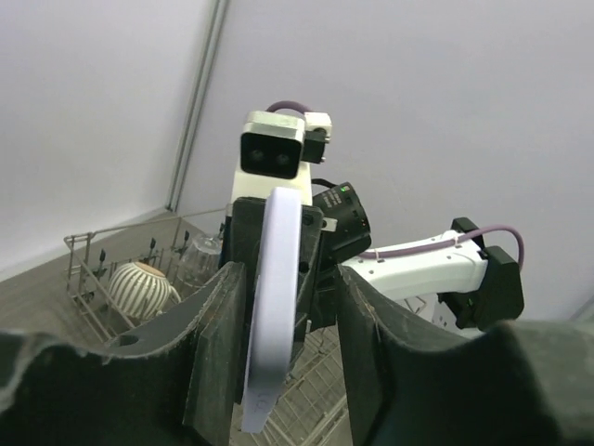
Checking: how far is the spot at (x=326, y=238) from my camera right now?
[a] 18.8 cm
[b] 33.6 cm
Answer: [b]
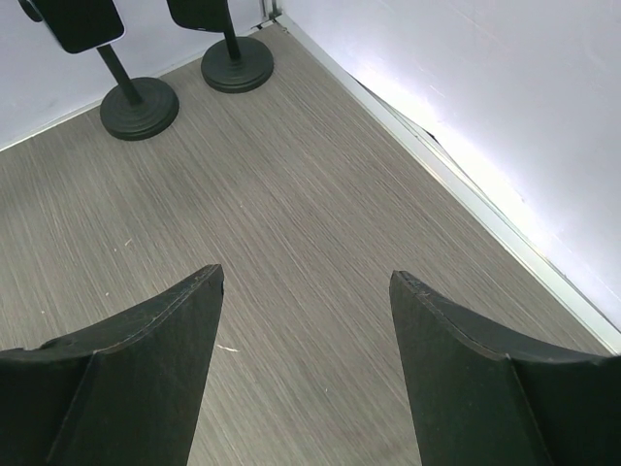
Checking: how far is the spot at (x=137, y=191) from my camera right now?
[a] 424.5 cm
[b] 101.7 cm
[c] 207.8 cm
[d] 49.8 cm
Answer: [d]
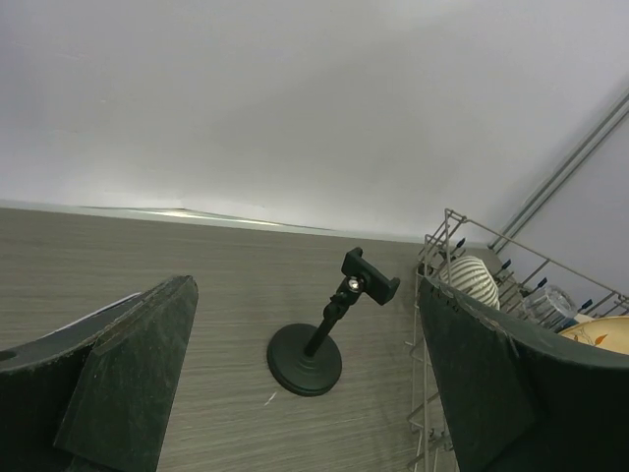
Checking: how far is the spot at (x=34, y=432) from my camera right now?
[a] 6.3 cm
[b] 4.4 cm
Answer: [a]
